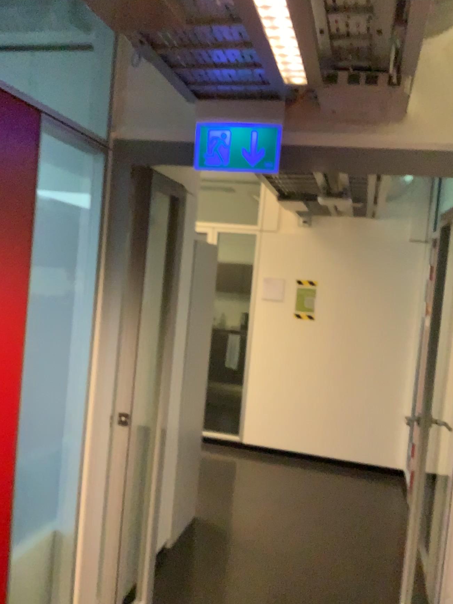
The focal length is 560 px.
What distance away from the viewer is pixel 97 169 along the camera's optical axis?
2183 mm

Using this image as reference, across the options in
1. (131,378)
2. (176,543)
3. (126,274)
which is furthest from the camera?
(176,543)

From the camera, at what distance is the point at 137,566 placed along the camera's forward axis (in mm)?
2664

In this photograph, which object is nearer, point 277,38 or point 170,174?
point 277,38

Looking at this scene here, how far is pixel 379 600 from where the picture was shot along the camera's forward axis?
301 centimetres

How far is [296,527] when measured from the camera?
3.85m

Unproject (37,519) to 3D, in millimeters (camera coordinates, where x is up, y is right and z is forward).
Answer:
(-815, -707, 2115)

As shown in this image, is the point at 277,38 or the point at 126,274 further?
the point at 126,274

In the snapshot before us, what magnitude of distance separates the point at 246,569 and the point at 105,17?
9.70 ft

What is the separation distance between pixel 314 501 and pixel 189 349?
172 cm

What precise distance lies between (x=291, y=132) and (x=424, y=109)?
0.46 meters

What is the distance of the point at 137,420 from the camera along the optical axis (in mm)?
2603

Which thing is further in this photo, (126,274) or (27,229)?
(126,274)

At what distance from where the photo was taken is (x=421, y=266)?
478 cm

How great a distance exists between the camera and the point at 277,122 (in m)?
1.99

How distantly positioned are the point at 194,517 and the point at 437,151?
2.93 m

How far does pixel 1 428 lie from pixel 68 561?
913mm

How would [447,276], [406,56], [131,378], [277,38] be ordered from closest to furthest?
1. [277,38]
2. [406,56]
3. [131,378]
4. [447,276]

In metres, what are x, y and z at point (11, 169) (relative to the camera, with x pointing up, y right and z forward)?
(0.38, -0.61, 1.59)

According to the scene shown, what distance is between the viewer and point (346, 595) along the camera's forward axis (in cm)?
304

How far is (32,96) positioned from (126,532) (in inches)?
75.6

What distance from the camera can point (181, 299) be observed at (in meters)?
3.20

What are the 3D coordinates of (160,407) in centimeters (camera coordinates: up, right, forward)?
(-51, -32, 271)
